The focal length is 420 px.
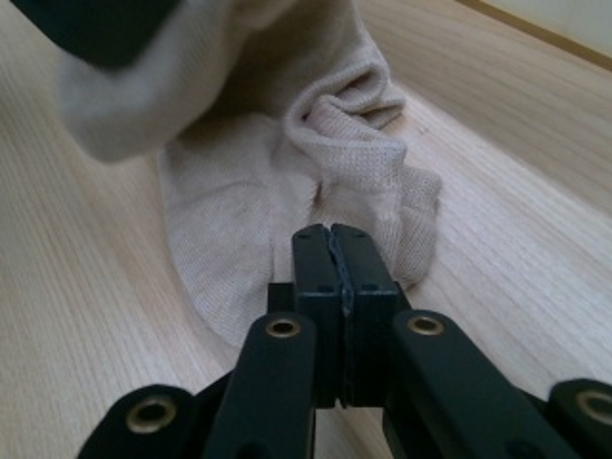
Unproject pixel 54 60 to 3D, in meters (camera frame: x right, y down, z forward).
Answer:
(-0.125, -0.084, 0.200)

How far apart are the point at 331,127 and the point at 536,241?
0.204ft

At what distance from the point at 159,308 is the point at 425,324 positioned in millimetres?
85

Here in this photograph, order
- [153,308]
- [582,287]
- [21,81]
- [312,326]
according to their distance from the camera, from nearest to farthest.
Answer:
[312,326]
[582,287]
[153,308]
[21,81]

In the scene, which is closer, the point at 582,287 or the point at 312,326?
the point at 312,326

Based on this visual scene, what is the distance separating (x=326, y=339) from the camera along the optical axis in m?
0.070

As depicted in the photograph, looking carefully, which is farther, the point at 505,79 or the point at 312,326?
the point at 505,79

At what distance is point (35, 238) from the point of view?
14.7 centimetres

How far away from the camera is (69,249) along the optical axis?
0.141 m

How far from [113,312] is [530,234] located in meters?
0.122

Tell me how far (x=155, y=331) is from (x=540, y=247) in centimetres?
10.9

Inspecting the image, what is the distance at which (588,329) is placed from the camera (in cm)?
9.9

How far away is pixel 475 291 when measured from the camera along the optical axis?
10.8cm

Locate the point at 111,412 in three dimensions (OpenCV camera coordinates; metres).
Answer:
(-0.026, 0.024, 0.054)

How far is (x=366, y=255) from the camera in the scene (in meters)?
0.079

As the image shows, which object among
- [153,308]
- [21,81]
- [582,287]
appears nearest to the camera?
[582,287]

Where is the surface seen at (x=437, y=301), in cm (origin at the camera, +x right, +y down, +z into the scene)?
(3.4, 1.9, 10.9)

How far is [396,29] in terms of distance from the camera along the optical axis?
0.160m

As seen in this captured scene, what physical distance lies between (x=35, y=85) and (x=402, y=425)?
0.714ft

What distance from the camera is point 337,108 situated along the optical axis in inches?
4.66

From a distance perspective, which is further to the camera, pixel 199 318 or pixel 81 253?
pixel 81 253

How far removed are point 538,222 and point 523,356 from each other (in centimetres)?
3.7

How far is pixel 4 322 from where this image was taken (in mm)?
132
